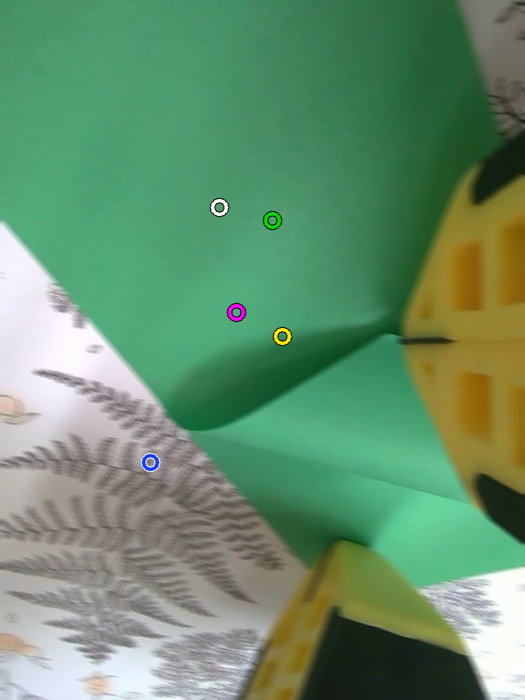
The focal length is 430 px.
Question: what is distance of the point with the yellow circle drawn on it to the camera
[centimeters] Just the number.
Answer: 10

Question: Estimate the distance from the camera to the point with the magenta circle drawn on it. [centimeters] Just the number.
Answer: 10

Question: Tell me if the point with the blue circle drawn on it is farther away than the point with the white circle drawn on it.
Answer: yes

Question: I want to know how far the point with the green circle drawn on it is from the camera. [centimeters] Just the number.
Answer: 9

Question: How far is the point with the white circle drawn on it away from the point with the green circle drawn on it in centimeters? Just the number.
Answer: 1

